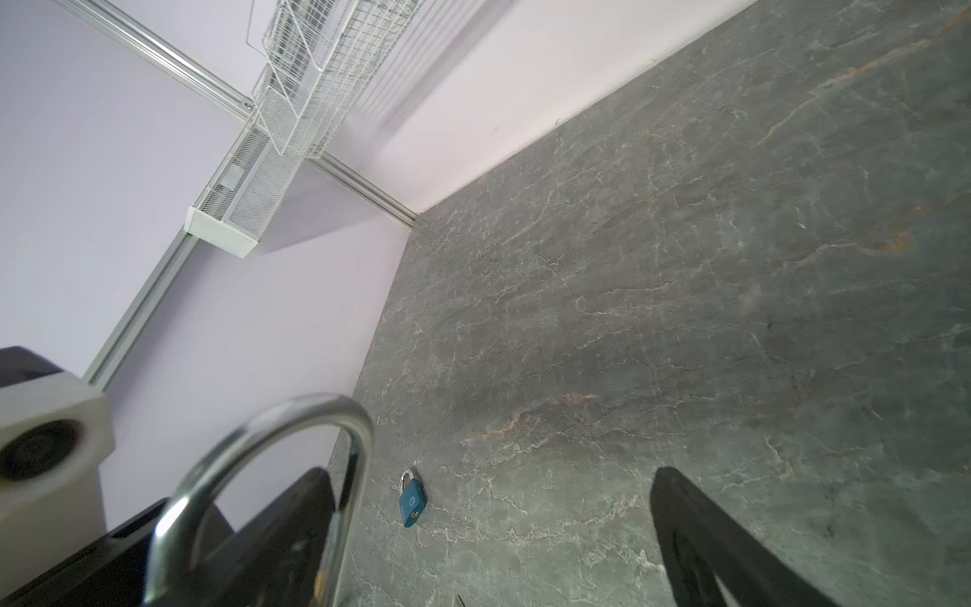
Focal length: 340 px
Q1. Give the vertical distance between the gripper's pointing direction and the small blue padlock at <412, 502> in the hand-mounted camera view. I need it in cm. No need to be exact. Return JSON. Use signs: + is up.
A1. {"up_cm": -33}

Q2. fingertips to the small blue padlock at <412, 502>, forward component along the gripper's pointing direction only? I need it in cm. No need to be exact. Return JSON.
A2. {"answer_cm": 21}

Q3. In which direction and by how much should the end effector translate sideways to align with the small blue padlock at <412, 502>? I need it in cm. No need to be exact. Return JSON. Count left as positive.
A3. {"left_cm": 10}

